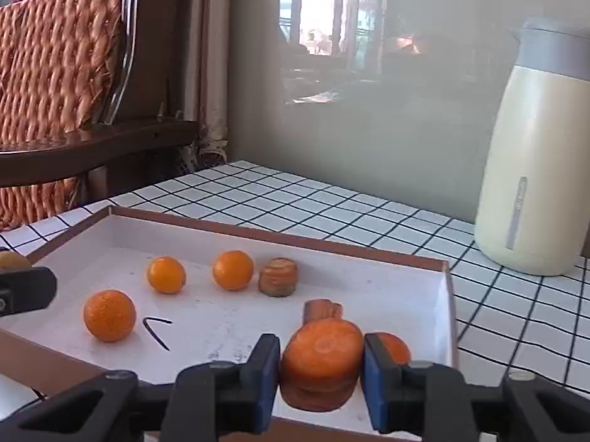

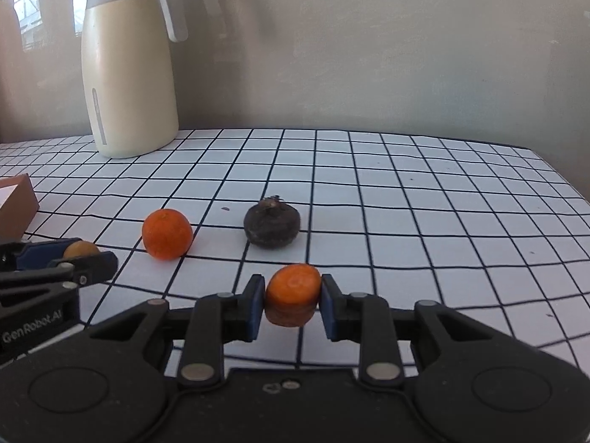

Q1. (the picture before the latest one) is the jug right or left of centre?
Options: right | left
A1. right

